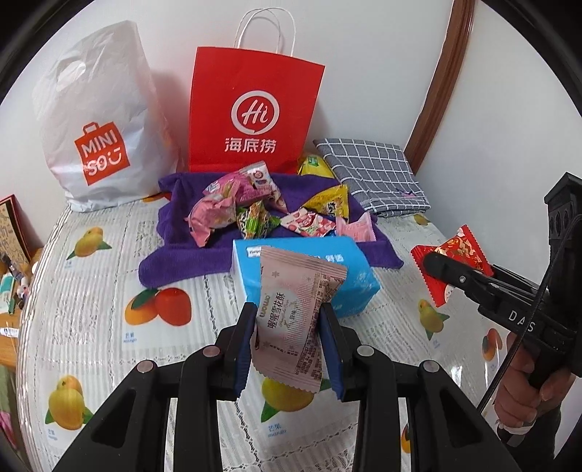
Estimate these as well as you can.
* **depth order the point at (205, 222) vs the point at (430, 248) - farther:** The point at (205, 222)
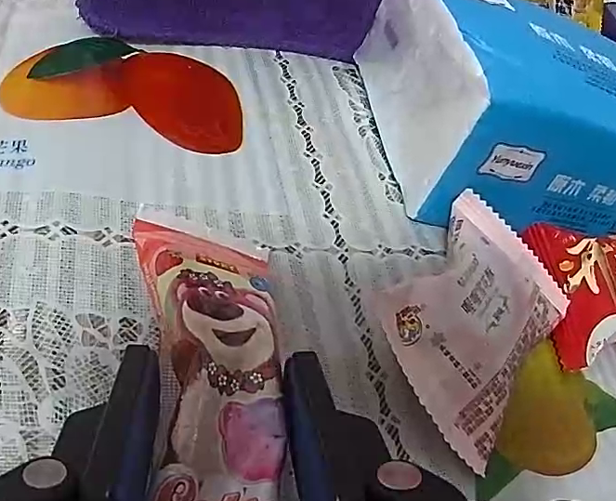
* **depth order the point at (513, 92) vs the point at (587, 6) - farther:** The point at (587, 6)
